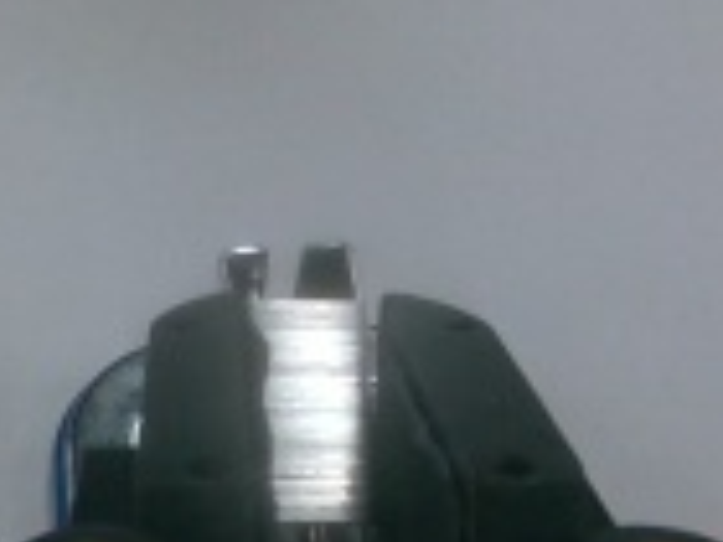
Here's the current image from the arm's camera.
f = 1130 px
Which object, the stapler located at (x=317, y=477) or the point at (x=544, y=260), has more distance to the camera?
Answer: the point at (x=544, y=260)
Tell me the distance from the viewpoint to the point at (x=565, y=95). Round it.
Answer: 20 cm
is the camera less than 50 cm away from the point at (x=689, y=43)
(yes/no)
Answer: yes
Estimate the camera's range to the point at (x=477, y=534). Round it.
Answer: 7 cm
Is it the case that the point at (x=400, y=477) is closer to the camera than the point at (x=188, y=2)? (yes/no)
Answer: yes
